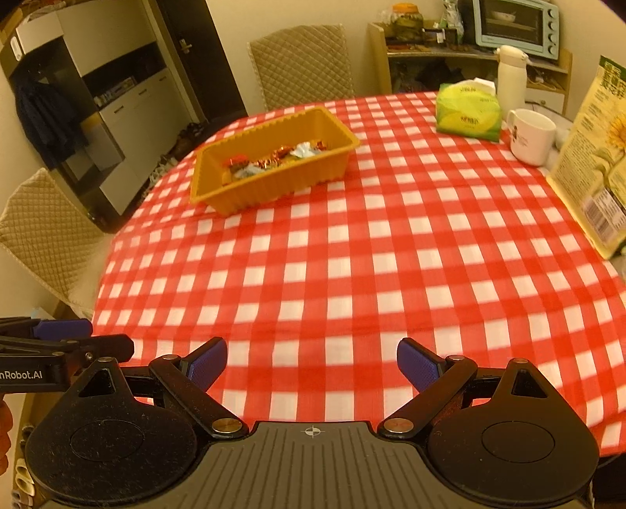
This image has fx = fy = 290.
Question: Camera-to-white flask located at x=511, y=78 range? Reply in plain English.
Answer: Somewhere near 15.8 in.

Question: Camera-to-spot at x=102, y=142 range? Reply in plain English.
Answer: Somewhere near 69.0 in.

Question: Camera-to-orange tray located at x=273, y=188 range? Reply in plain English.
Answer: Somewhere near 17.3 in.

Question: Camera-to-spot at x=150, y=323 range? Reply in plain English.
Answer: Somewhere near 14.2 in.

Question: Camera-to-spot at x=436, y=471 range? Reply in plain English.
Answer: Somewhere near 1.7 in.

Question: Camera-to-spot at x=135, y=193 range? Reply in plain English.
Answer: Somewhere near 82.7 in.

